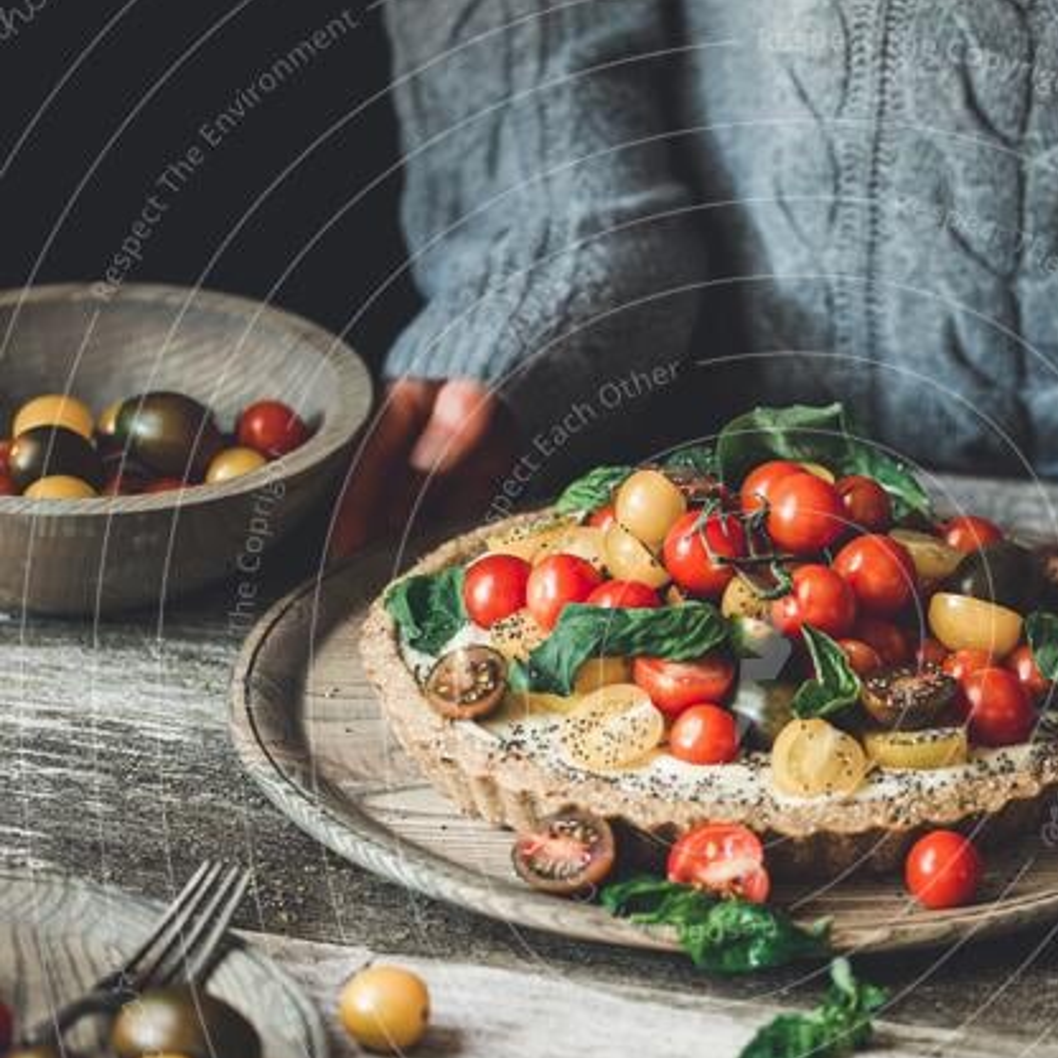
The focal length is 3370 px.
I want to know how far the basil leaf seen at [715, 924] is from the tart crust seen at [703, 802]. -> 0.048 m
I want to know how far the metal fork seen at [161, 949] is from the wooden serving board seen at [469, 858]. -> 0.130 m
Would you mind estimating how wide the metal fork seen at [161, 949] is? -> 0.021 m
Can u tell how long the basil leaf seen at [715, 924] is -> 0.068 m
